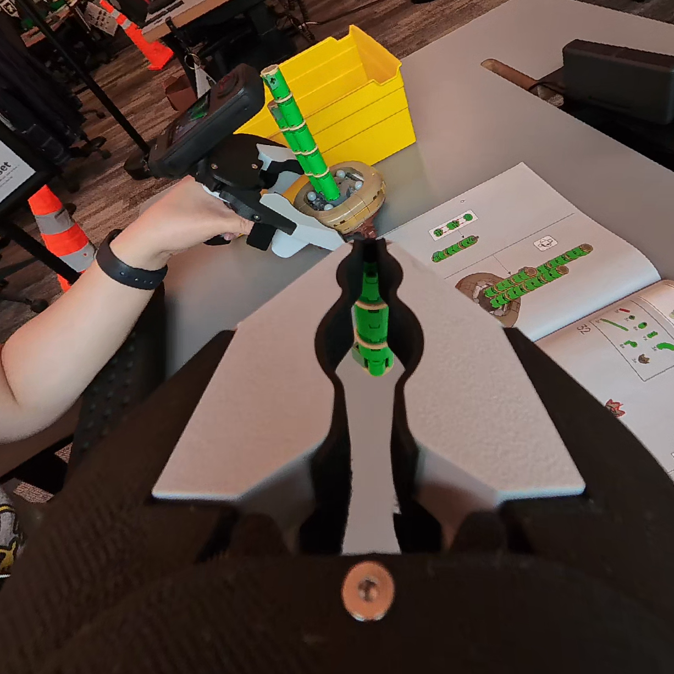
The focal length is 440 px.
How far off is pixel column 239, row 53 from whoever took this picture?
The camera is 1.785 m from pixel column 239, row 53.
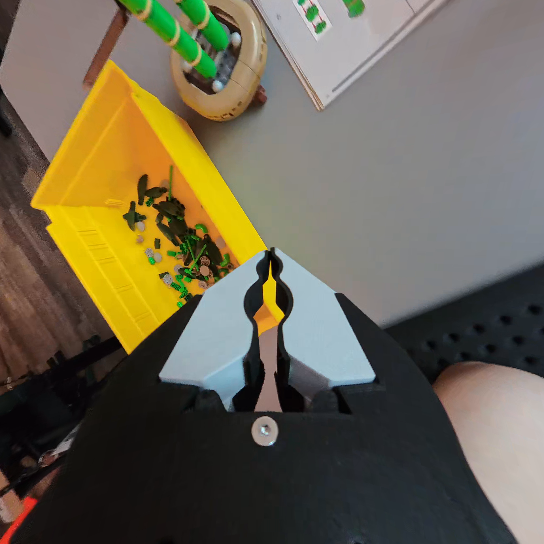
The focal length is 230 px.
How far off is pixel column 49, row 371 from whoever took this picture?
The camera is 1.069 m from pixel column 49, row 371.
